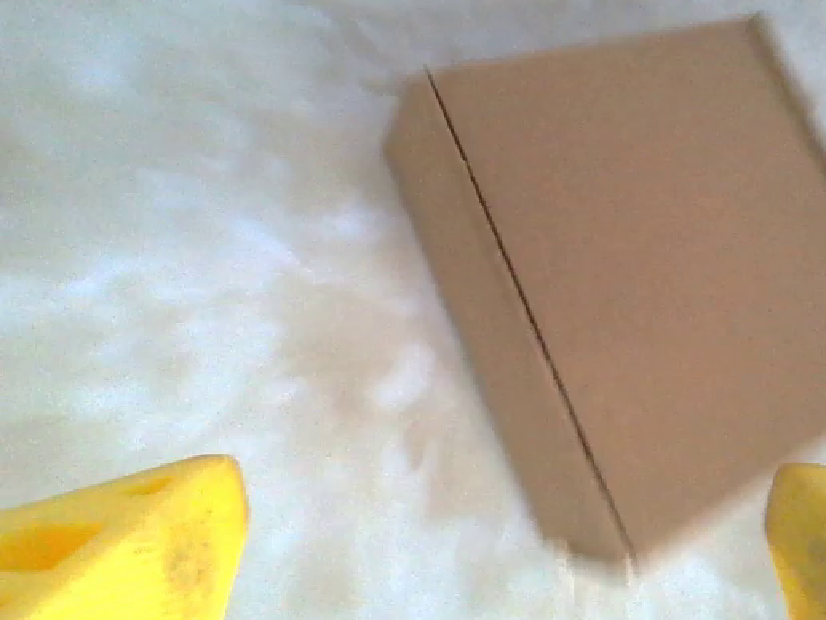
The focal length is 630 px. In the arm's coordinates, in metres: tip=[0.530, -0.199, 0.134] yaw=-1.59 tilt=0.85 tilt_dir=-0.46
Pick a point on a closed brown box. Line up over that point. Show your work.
Closed brown box: at (671, 275)
Where the gripper would land: (335, 471)
Gap right in the picture ~ 0.087 m
Gap up in the picture ~ 0.061 m
Picture right, in the arm's axes = (cos(yaw), sin(yaw)) = (cos(-1.59), sin(-1.59)) = (-0.019, -1.000)
Picture up, in the arm's axes = (-sin(yaw), cos(yaw)) = (1.000, -0.019)
Move = gap right * picture right + gap up * picture up = 0.087 * (-0.019, -1.000) + 0.061 * (1.000, -0.019) = (0.059, -0.088) m
New position = tip + move = (0.530, -0.199) + (0.059, -0.088) = (0.589, -0.287) m
Distance to move = sqrt(0.059**2 + (-0.088)**2) = 0.106 m
Lined up before the move (within 0.02 m)? 0.106 >= 0.02, so no
